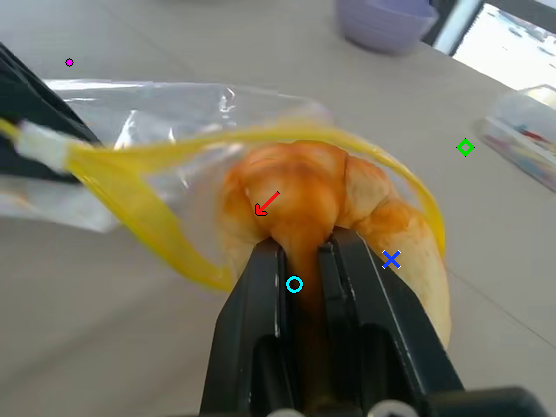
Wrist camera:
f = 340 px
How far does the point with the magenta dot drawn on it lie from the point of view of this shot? 0.25 meters
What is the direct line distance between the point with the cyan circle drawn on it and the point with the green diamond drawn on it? 0.30 meters
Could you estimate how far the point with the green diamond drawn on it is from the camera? 0.31 meters
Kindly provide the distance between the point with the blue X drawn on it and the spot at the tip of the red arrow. 0.04 meters
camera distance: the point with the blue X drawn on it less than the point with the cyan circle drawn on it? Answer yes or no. no
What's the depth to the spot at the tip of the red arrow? 0.09 meters
